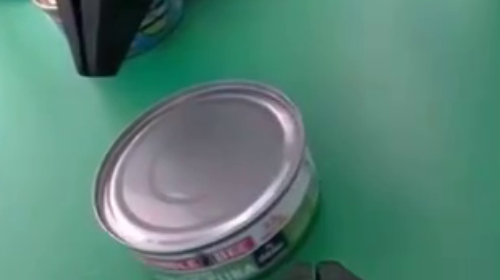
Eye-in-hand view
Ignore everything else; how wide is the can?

8.0 centimeters

